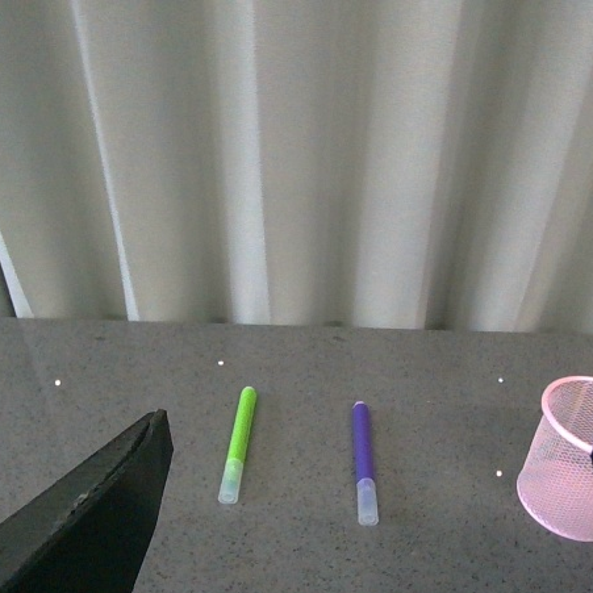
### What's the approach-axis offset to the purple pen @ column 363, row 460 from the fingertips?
25.7 centimetres

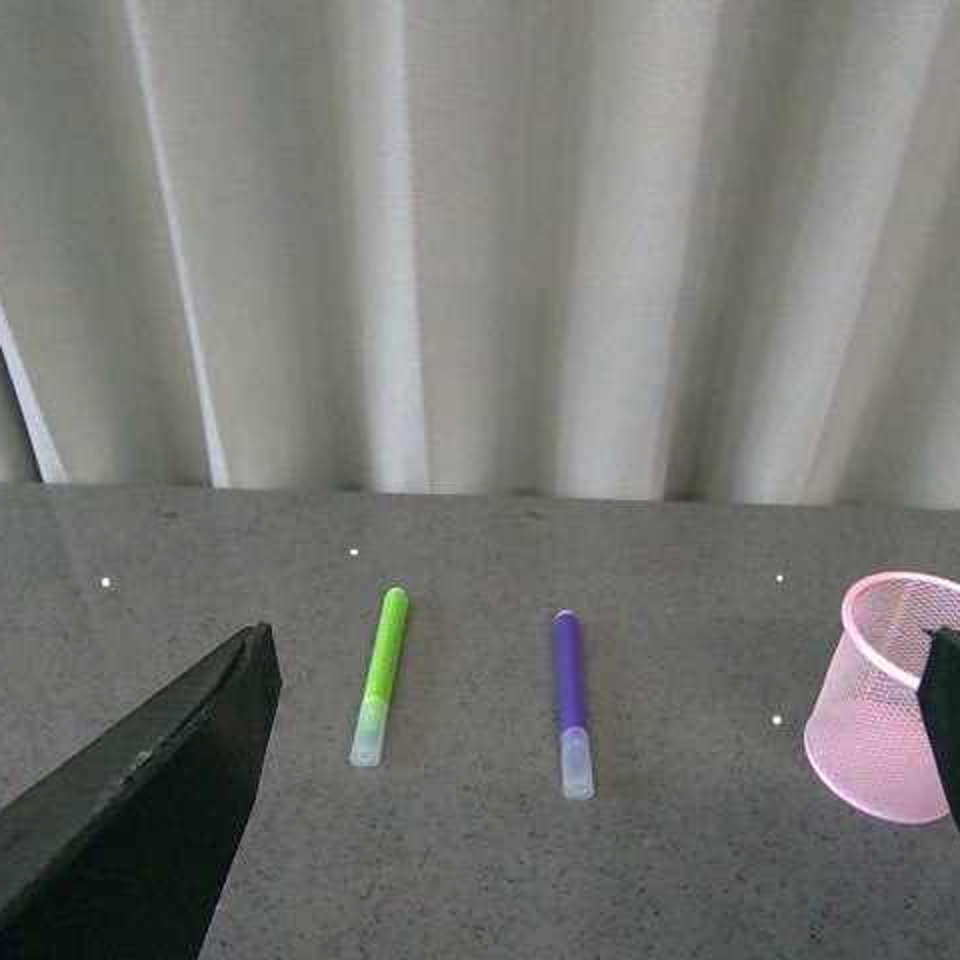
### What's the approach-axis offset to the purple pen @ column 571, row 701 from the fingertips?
25.7 centimetres

